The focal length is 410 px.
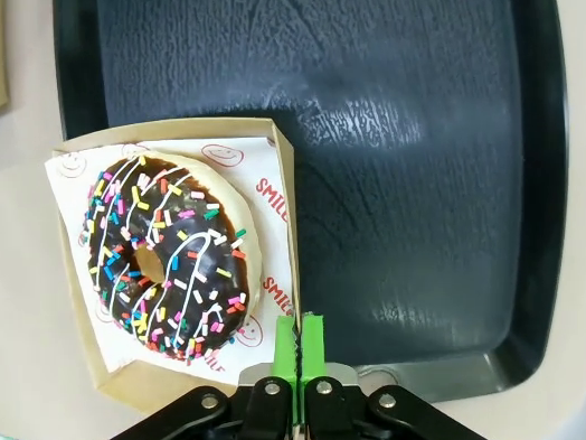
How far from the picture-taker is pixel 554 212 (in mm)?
204

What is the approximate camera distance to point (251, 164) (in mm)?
152

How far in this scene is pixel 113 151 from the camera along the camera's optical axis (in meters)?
0.16

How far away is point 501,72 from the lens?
0.21 m

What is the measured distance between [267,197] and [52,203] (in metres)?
0.19

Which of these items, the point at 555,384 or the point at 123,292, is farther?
the point at 555,384

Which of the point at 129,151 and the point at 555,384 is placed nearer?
the point at 129,151

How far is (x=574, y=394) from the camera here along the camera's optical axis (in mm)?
267

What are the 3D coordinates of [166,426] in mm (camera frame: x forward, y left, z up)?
(89, 32, -51)

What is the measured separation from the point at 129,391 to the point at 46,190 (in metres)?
0.16

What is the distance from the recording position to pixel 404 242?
237 millimetres

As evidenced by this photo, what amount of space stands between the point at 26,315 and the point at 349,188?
0.28m

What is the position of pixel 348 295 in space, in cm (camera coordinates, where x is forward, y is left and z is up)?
(24.8, -3.4, -4.7)

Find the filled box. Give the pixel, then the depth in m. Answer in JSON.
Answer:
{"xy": [106, 373], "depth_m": 0.193}

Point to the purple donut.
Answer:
[170, 255]

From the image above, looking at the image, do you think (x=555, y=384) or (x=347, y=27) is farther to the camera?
(x=555, y=384)

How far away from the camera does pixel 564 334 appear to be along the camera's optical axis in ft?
0.83

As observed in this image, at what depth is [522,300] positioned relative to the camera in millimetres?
237

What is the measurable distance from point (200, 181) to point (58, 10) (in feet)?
0.52
